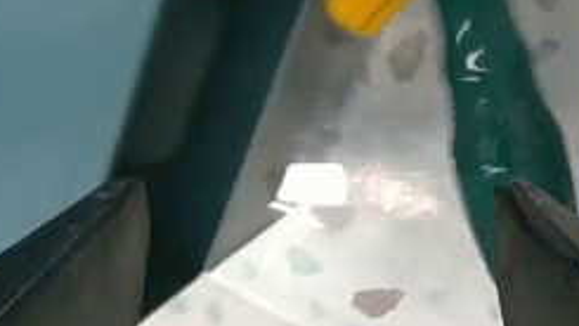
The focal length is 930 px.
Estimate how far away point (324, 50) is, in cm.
34.6
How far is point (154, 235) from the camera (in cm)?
28.3
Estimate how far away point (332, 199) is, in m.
0.357
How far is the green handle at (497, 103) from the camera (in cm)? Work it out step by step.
Physical size ~ 2.0 cm
Edge pixels: (454, 114), (538, 93)
Size in the image = sqrt((538 - 454)**2 + (114 - 93)**2) = 87 px
Depth = focal length * physical size / size in the image = 930 * 2.0 / 87 = 21.4 cm
